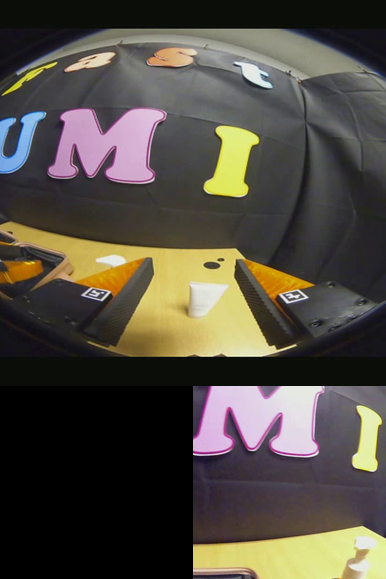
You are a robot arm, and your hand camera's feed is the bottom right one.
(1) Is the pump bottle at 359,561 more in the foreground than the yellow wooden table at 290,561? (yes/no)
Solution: yes
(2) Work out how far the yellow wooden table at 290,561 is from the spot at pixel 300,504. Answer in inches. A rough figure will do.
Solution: around 8in
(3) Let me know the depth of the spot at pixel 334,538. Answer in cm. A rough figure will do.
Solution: around 57cm
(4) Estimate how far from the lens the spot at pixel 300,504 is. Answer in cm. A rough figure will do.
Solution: around 53cm
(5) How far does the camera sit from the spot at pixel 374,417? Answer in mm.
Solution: around 582mm
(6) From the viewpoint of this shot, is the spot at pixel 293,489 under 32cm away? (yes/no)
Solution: no
